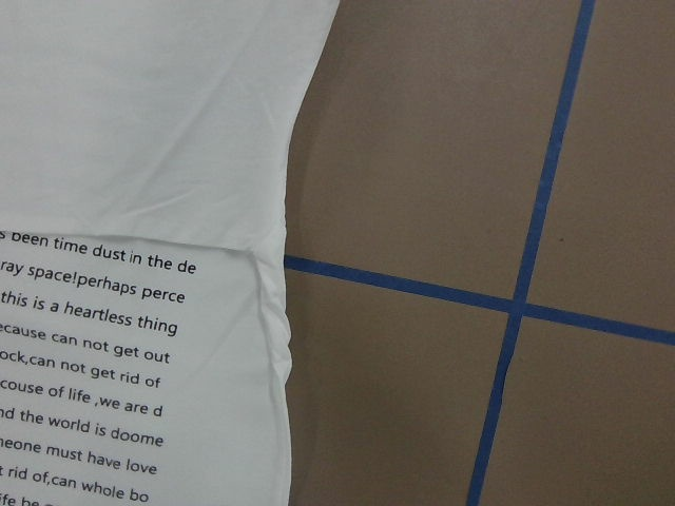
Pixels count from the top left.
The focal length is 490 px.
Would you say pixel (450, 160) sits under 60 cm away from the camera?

Yes.

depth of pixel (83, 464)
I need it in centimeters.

Roughly 36.7 cm.

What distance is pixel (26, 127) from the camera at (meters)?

Roughly 0.355 m.

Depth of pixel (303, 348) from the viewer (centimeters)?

Roughly 36.6 cm.

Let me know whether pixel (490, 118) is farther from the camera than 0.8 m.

No.

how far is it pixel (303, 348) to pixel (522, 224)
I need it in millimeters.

Roughly 188 mm.

